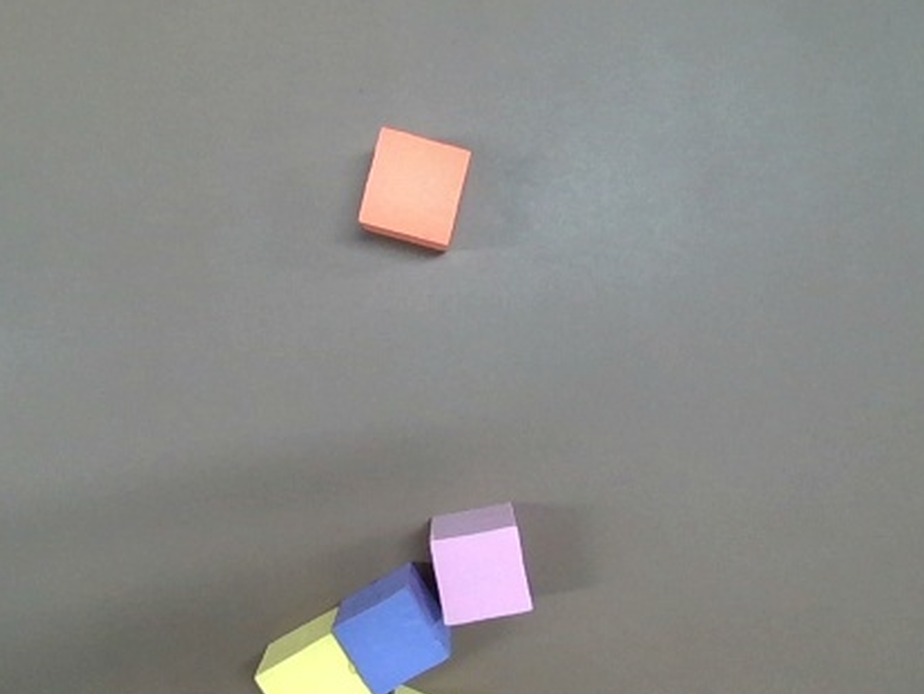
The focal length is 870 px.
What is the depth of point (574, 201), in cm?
60.8
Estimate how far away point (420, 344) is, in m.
0.619
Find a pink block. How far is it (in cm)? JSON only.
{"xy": [476, 547], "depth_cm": 57.8}
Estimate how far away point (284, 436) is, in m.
0.626
